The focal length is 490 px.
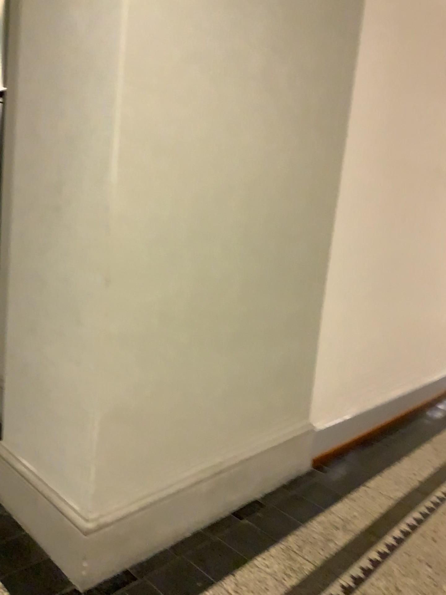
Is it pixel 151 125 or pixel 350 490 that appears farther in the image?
pixel 350 490

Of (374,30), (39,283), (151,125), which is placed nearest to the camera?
(151,125)

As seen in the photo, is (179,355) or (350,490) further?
(350,490)

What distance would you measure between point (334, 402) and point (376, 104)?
5.73ft

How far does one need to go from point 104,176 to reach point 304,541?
5.88ft

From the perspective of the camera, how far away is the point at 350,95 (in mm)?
2533

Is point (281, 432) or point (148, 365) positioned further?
point (281, 432)

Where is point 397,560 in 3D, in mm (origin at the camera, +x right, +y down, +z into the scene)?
(774, 1190, 2180)

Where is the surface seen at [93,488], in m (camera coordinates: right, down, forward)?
(-0.47, 0.72, 1.81)

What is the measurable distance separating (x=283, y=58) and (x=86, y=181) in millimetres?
1001

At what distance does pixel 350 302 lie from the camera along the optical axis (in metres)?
2.93

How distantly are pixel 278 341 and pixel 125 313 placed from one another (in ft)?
3.13

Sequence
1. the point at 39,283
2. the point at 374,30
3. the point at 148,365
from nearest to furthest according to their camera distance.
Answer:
the point at 148,365 → the point at 39,283 → the point at 374,30

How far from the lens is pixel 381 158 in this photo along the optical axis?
290 cm

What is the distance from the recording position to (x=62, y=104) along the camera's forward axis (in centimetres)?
189

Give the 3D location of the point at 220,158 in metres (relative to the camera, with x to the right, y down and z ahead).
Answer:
(-0.01, -0.52, 1.93)

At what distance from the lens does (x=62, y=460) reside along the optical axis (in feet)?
6.46

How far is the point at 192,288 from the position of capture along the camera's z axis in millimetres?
1950

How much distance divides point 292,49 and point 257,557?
7.14ft

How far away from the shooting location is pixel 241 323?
2.20 metres

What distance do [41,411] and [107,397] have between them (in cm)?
50

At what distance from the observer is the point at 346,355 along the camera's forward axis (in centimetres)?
301

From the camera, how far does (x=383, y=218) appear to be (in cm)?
305
